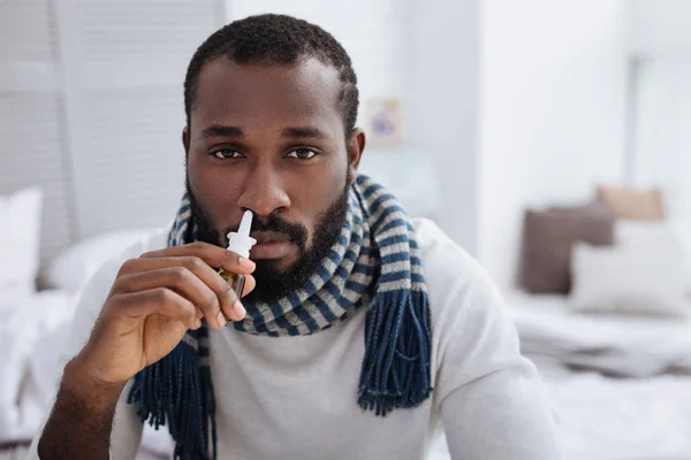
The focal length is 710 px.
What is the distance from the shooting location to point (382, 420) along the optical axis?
1.12 m

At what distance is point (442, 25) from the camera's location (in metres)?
3.41

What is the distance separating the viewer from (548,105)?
11.2 feet

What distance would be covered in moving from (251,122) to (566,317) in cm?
212

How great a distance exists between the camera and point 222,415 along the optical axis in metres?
1.17

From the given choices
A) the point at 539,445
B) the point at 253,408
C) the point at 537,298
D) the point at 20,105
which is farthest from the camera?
the point at 537,298

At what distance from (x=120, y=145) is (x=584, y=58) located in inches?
87.1

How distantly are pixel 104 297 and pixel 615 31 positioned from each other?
3.13 m

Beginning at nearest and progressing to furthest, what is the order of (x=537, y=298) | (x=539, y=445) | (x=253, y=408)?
1. (x=539, y=445)
2. (x=253, y=408)
3. (x=537, y=298)

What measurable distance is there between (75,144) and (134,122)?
254 millimetres

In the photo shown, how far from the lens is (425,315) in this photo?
1087 millimetres

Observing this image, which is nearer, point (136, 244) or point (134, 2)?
point (136, 244)

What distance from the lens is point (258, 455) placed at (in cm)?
115

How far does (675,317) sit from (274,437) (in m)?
2.04

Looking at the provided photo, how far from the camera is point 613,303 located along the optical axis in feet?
9.04

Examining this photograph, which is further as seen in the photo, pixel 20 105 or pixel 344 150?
pixel 20 105

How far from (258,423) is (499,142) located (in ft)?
8.01

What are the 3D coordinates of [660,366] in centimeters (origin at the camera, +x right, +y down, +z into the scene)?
(81, 35, 183)

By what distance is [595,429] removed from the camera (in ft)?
5.03

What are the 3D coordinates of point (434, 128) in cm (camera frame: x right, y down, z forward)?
(44, -51, 353)

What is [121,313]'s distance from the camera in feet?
2.60

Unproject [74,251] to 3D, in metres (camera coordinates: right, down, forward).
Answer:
(-0.96, 0.08, 2.51)
